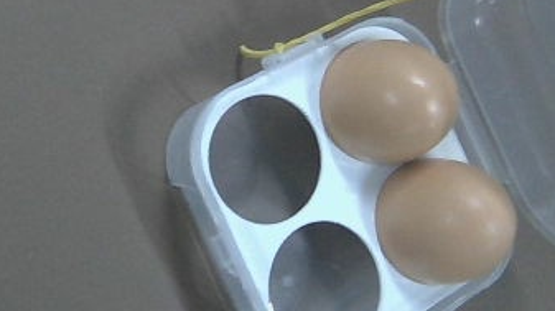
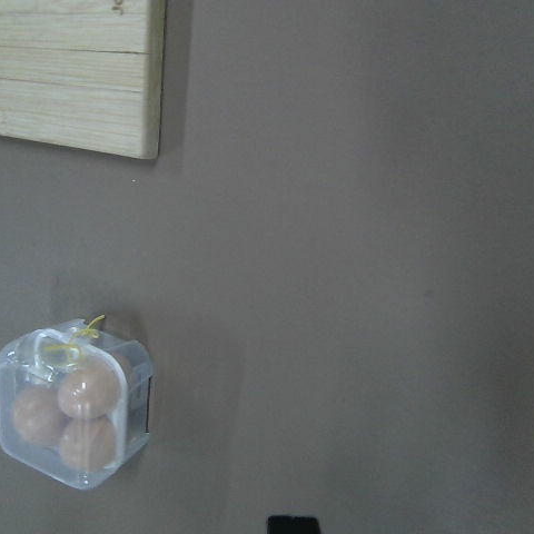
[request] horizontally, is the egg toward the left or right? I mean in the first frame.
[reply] right
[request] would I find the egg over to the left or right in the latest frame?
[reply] left
